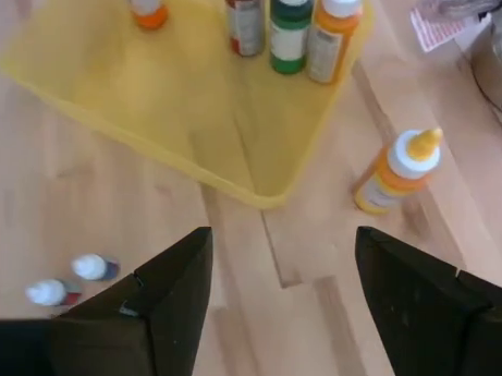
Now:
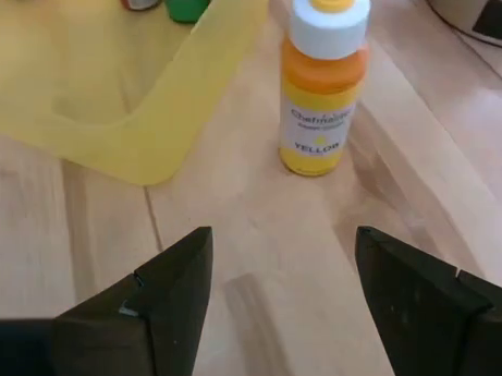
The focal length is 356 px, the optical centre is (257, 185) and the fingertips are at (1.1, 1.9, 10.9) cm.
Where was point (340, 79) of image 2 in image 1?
[411, 186]
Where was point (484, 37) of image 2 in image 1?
out of view
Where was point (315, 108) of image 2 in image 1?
[392, 193]
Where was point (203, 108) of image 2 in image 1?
[301, 154]
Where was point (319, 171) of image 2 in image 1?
[379, 212]
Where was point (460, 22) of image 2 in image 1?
[494, 98]
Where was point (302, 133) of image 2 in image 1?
[377, 198]
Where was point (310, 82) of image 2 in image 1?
[395, 185]
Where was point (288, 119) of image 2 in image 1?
[369, 187]
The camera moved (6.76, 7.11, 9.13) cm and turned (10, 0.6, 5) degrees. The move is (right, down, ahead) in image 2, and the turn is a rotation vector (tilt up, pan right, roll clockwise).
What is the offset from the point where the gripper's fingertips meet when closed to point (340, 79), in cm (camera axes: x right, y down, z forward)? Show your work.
Match in image 1: (411, 186)
Lens distortion: small
With the camera's turn undone = (411, 186) rotated by (-10, -0.6, -5) degrees = (411, 235)
Disparity in y = 235 - 79 = 156 px
Pixels from centre = 235 - 185 = 50 px
Depth = (focal length · move down - pixels from centre · move ahead) / disparity = (356 · 7.11 - 50 · 9.13) / 156 = (2531.16 - 456.5) / 156 = 2074.66 / 156 = 13.3 cm
Right of the camera = (x - centre x) · depth / focal length = (340 - 257) · 13.3 / 356 = 3.1 cm
Down from the camera = (y - centre y) · depth / focal length = (79 - 185) · 13.3 / 356 = -4.0 cm
Offset = (right, down, depth) - fingertips = (3.1, -4.0, 13.3) - (1.1, 1.9, 10.9) = (2.0, -5.9, 2.4) cm
Between the fingers? no
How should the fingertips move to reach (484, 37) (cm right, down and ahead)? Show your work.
Match in image 1: out of view, so can't triangulate
Depth ≈ 23.4 cm
Right of the camera ≈ 15.1 cm
Down from the camera ≈ -9.9 cm
Offset = (right, down, depth) - fingertips = (15.1, -9.9, 23.4) - (1.1, 1.9, 10.9) = (14.0, -11.8, 12.5) cm
Between the fingers? no
